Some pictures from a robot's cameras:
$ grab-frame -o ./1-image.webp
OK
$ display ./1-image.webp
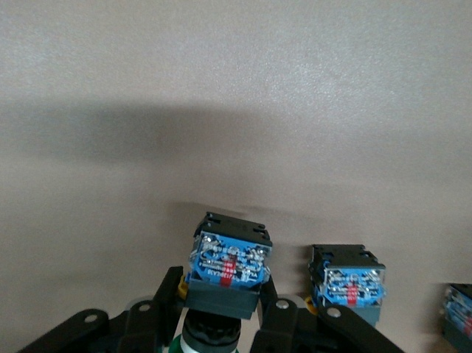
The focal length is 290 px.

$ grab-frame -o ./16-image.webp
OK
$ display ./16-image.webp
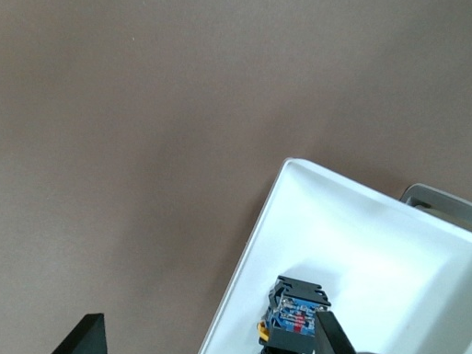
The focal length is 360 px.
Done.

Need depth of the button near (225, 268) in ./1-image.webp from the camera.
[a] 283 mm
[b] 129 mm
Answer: [b] 129 mm
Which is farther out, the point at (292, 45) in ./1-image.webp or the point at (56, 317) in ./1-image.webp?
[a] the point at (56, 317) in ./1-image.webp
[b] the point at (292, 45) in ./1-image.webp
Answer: [a] the point at (56, 317) in ./1-image.webp
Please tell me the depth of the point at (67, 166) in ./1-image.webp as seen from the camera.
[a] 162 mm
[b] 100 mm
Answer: [a] 162 mm
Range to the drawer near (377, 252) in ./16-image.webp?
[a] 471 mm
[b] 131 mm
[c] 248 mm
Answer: [c] 248 mm
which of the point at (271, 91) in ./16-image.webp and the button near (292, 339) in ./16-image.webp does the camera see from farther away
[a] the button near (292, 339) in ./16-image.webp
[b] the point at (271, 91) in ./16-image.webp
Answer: [b] the point at (271, 91) in ./16-image.webp
